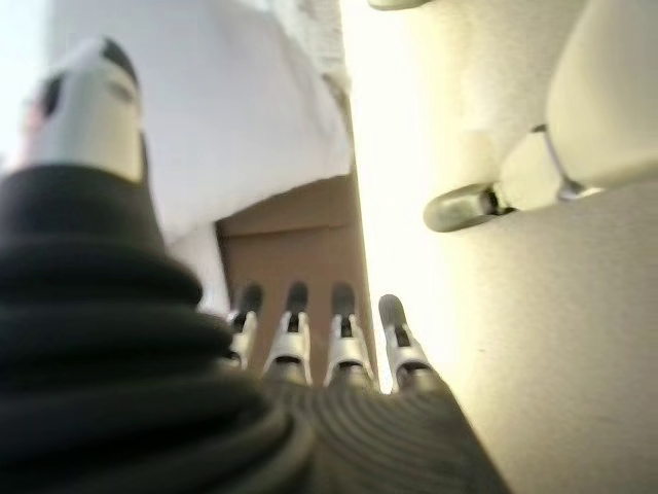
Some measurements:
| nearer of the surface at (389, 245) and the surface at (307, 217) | the surface at (307, 217) |
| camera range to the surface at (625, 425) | 45.7 cm |
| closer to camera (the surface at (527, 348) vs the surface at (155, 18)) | the surface at (155, 18) |
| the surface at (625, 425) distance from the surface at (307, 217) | 53.8 cm |
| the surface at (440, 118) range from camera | 52.5 cm |
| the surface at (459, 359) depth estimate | 52.0 cm |
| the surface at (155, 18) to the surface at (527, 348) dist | 60.7 cm |
